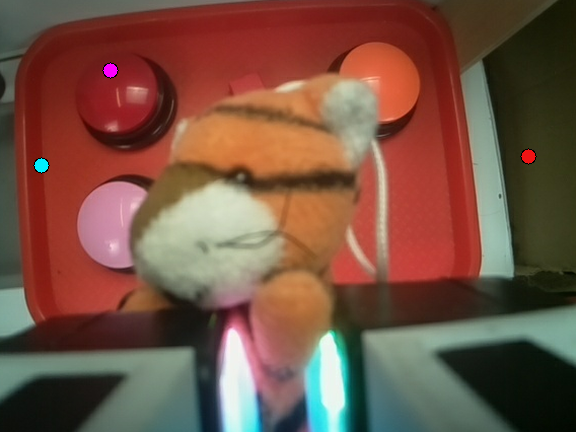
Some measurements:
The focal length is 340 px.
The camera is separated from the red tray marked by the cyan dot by 29.2 centimeters.
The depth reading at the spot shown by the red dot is 30.6 centimeters.
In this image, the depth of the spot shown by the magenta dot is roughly 27.1 centimeters.
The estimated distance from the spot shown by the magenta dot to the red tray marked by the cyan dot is 11.2 centimeters.
